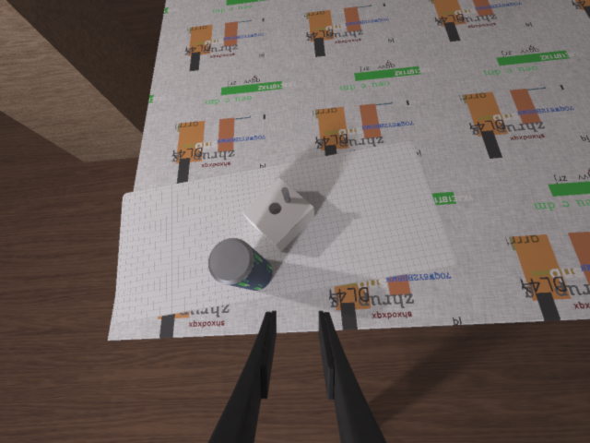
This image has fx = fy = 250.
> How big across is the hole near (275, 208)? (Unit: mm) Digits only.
20
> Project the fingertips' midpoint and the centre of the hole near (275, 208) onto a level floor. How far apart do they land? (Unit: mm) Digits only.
157
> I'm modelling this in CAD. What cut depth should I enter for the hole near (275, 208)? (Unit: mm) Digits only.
29
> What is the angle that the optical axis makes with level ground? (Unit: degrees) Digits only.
71
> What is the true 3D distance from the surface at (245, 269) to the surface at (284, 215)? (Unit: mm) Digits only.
128
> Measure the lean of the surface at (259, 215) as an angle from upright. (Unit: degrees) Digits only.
90
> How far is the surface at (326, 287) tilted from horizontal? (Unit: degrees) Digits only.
2
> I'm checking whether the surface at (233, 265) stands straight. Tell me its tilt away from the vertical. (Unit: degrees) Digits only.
90
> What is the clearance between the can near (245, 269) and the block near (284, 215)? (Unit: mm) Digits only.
25
